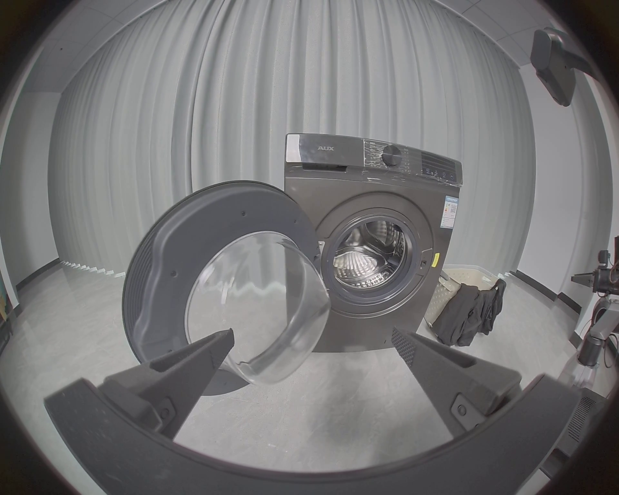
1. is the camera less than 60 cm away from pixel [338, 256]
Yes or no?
No
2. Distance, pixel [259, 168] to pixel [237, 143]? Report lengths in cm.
22.2
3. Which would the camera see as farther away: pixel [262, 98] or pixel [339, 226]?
pixel [262, 98]
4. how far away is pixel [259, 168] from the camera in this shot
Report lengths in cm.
91.1
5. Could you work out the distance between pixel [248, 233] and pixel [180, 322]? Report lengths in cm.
16.9
